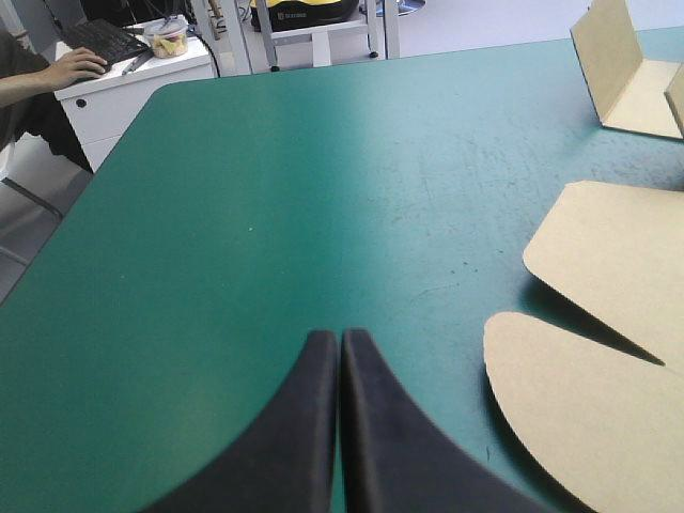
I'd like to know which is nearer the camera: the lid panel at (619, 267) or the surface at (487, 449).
The surface at (487, 449).
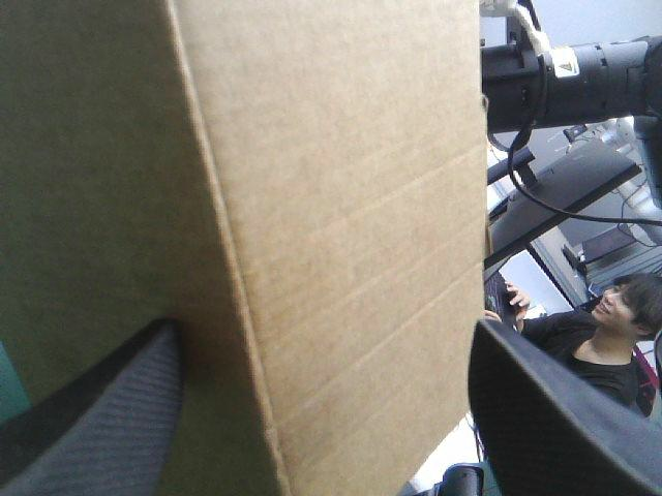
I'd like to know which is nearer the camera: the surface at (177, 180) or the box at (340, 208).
The surface at (177, 180).
